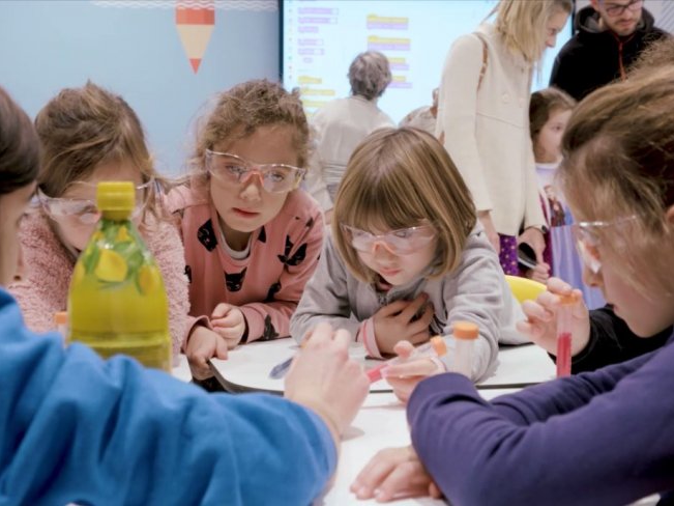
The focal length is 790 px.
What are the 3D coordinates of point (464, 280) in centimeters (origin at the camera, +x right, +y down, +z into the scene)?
(22, 5, 141)

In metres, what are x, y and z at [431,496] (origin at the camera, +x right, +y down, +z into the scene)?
(0.09, 0.24, 0.78)

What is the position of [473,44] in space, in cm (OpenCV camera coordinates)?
(43, -67, 255)

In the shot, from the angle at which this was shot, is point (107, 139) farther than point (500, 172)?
No

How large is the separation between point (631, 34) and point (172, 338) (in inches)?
98.6

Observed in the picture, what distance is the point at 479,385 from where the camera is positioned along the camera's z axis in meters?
1.19

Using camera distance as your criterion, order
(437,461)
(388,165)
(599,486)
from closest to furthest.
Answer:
(599,486), (437,461), (388,165)

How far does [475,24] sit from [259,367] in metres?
3.63

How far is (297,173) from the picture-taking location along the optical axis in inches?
66.5

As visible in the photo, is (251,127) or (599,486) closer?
(599,486)

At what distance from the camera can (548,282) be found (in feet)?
4.21

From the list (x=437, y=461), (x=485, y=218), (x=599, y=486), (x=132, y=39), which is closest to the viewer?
(x=599, y=486)

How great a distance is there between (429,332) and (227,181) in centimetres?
54

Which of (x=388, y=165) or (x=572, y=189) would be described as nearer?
(x=572, y=189)

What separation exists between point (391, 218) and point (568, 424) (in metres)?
0.73

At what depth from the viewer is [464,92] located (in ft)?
8.47

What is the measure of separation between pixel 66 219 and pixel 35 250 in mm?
116

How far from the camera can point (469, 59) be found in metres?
2.54

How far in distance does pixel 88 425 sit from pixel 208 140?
4.07 feet

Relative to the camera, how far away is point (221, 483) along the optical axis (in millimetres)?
593

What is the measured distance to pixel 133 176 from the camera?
4.62ft

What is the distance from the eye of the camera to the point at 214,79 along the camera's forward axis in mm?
4313

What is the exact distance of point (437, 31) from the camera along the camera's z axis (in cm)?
452
